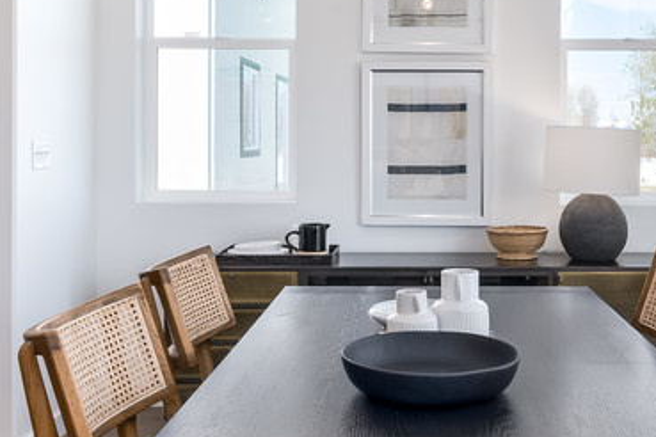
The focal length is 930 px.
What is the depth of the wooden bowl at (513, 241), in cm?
386.9
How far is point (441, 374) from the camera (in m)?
1.629
